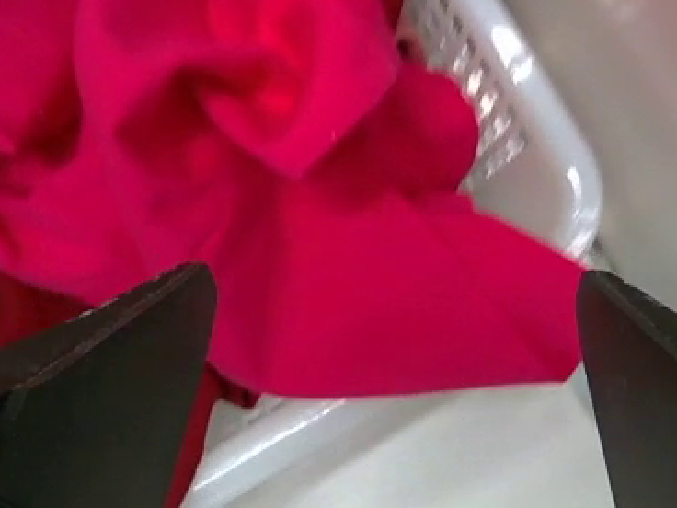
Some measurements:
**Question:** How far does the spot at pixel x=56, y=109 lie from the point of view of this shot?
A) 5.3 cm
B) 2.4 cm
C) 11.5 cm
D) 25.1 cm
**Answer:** D

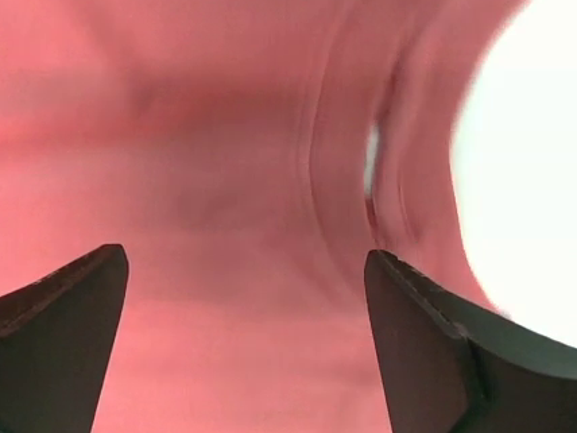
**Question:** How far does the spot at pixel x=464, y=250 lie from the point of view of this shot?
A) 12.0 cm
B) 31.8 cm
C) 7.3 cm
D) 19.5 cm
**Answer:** D

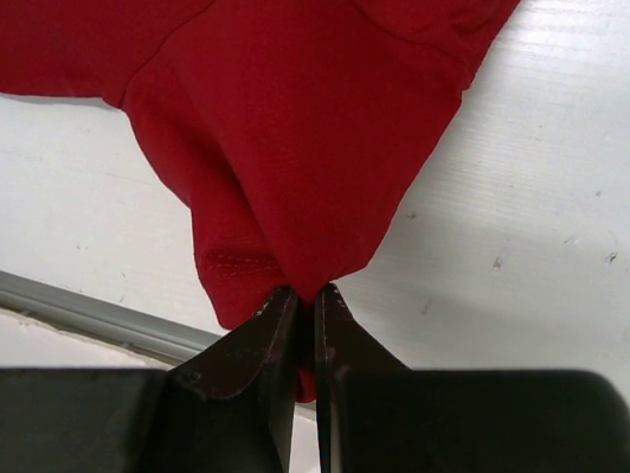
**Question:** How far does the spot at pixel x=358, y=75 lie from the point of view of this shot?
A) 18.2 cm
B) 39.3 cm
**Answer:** A

